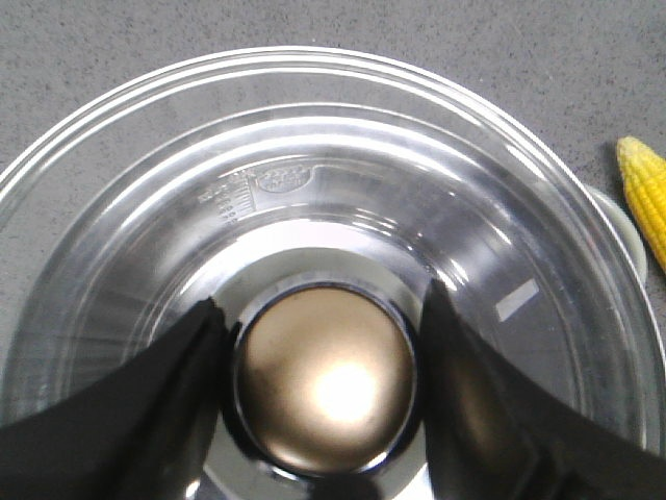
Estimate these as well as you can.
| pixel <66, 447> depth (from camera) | 2.5 in |
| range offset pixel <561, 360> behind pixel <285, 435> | 4.3 in |
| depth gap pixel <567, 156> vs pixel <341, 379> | 11.3 in |
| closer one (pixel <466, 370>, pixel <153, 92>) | pixel <466, 370> |
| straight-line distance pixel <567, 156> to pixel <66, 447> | 15.6 in |
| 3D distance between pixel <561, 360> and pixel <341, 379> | 5.6 in |
